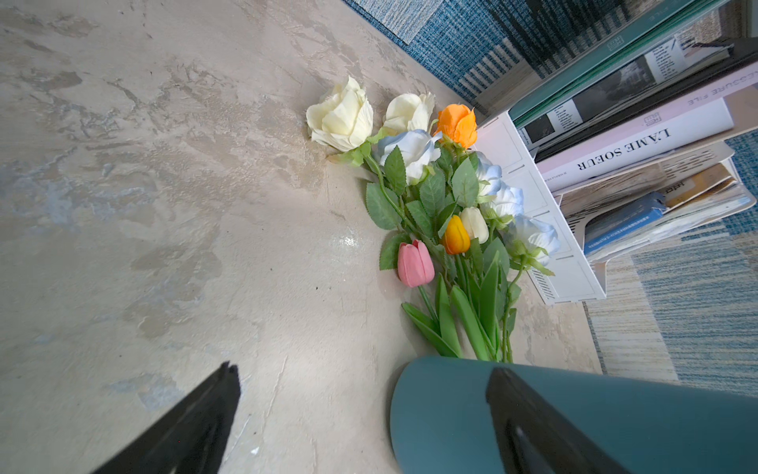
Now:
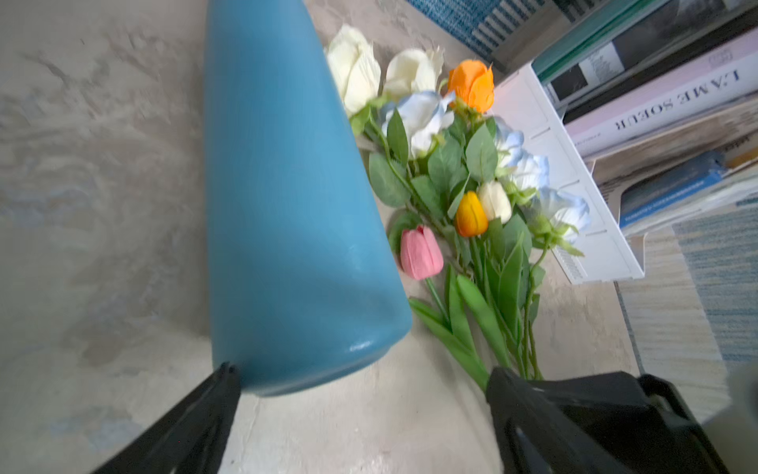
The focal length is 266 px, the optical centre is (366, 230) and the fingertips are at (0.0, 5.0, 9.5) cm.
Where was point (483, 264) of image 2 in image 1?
[467, 278]
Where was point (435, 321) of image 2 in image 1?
[426, 325]
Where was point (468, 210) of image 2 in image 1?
[455, 230]
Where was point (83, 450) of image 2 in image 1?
[137, 409]
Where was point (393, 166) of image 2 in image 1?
[387, 194]
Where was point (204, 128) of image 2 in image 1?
[240, 147]
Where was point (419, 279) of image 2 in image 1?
[412, 286]
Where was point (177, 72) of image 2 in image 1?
[221, 101]
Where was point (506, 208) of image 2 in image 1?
[483, 231]
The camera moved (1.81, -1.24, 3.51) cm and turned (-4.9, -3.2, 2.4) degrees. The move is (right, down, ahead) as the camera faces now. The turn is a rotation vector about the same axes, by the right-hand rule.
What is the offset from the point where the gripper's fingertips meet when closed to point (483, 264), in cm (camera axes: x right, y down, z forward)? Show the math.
In image 1: (467, 278)
Lens distortion: small, but non-square pixels can throw off triangulation
Depth: about 27.4 cm
Right of the camera: about 12.1 cm
Down from the camera: about 3.3 cm
From the fingertips = (right, down, depth) - fingertips = (12.1, 3.3, 27.4) - (0.0, 5.0, 9.5) = (12.1, -1.7, 17.9) cm
Is that point where the fingertips would close? no
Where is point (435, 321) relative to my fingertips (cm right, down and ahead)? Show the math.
In image 1: (426, 325)
Lens distortion: small
Without the rotation = (426, 325) rotated by (4.9, 3.2, -2.4) degrees = (443, 298)
Parallax in y = 298 - 321 = -23 px
Pixels from centre = 298 - 230 = 68 px
Depth = (focal length * move down - pixels from centre * move ahead) / parallax = (266 * (-1.24) - 68 * 3.51) / (-23) = (-329.84 - 238.68) / (-23) = -568.52 / (-23) = 24.7 cm
Right of the camera: about 6.4 cm
Down from the camera: about 7.9 cm
From the fingertips = (right, down, depth) - fingertips = (6.4, 7.9, 24.7) - (0.0, 5.0, 9.5) = (6.4, 2.9, 15.2) cm
Is that point where the fingertips would close? no
